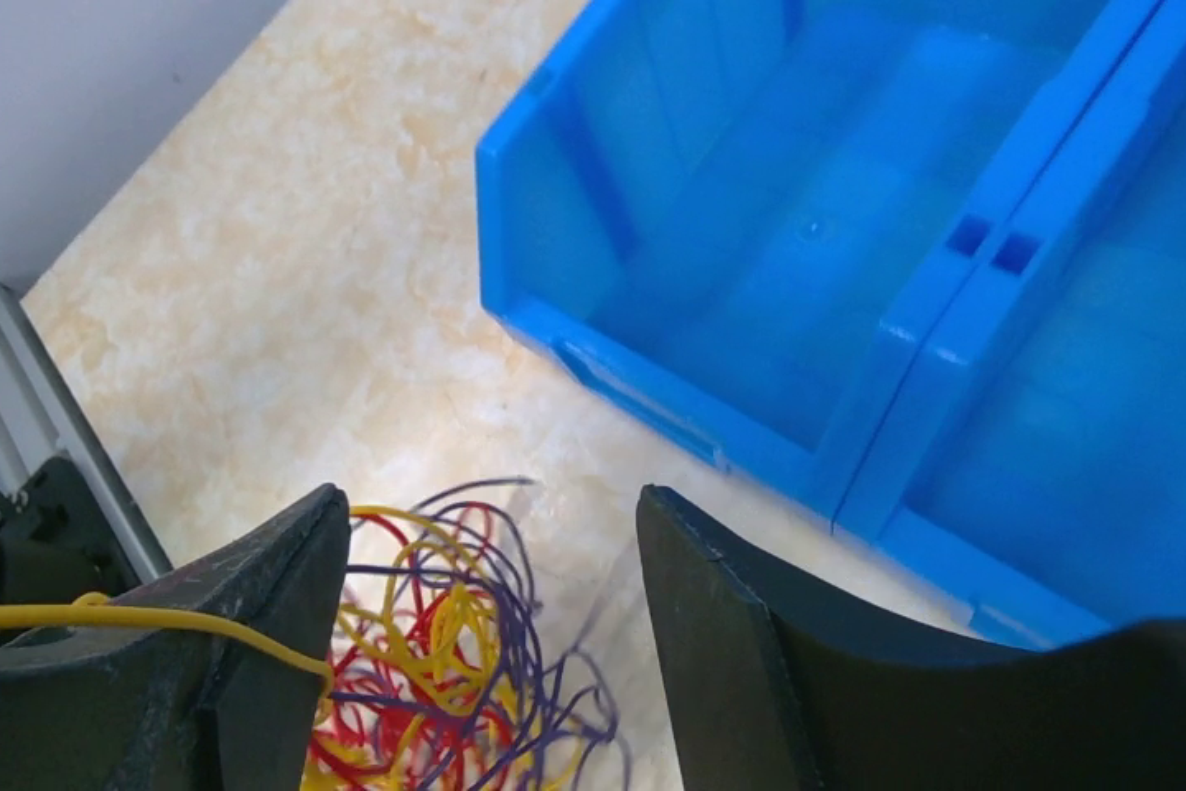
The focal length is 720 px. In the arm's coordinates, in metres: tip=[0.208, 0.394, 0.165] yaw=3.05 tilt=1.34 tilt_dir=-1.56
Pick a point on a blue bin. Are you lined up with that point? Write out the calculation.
Blue bin: at (760, 160)
Where the gripper would land, going straight down: (647, 611)
Gap right in the image ≈ 0.070 m
Gap up in the image ≈ 0.193 m
Image right, in the arm's axes = (cos(yaw), sin(yaw)) = (cos(3.05), sin(3.05)) = (-0.996, 0.091)
Image up, in the arm's axes = (-sin(yaw), cos(yaw)) = (-0.091, -0.996)
Move = gap right × image right + gap up × image up = 0.070 × (-0.996, 0.091) + 0.193 × (-0.091, -0.996) = (-0.087, -0.186) m
Target = tip + move = (0.208, 0.394) + (-0.087, -0.186) = (0.121, 0.208) m
Distance to move = √((-0.087)² + (-0.186)²) = 0.205 m
Lined up (within 0.02 m)? 0.205 ≥ 0.02, so no
